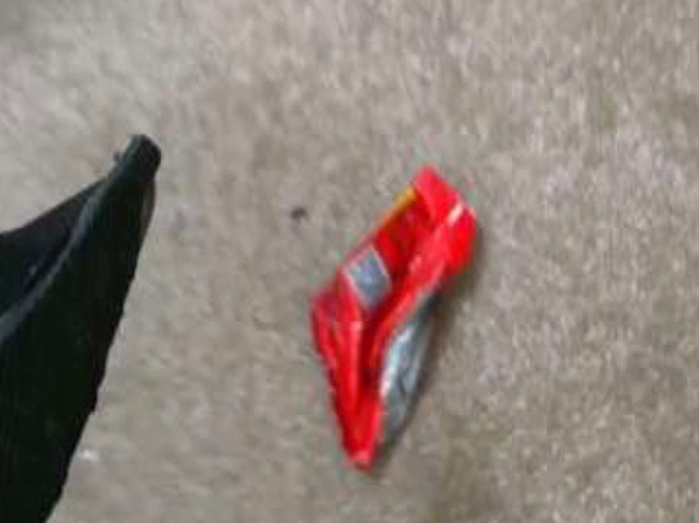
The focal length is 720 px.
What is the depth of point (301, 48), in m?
0.30
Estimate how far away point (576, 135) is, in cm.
26.1
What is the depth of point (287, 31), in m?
0.30
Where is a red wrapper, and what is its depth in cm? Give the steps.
Position in the image: (391, 311)
Edge pixels: (321, 288), (431, 332)
Size in pixels = √((431 − 321)² + (332 − 288)²) = 118 px
True size ≈ 3.9 cm
Distance = focal length × true size / size in pixels = 720 × 3.9 / 118 = 23.8 cm
